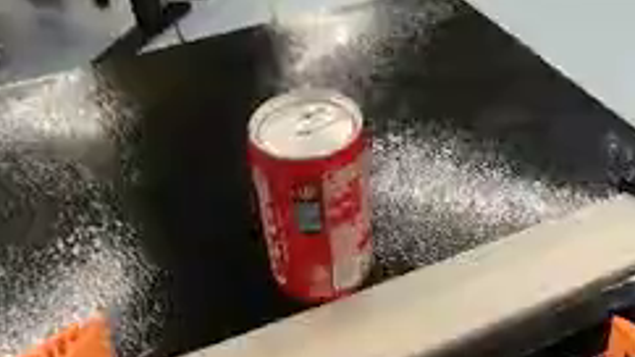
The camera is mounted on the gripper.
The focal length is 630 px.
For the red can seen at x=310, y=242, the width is 6 centimetres.
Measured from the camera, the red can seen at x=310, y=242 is 31 centimetres away.
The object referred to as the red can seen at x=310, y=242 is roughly 12 centimetres long.
